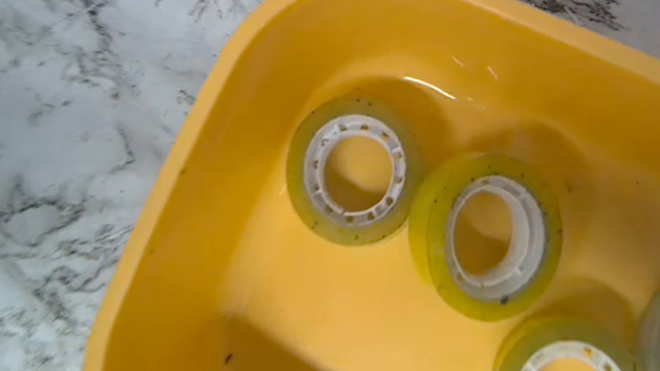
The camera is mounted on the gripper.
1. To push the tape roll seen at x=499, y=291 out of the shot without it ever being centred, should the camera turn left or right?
left
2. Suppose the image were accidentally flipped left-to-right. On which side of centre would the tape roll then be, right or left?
left
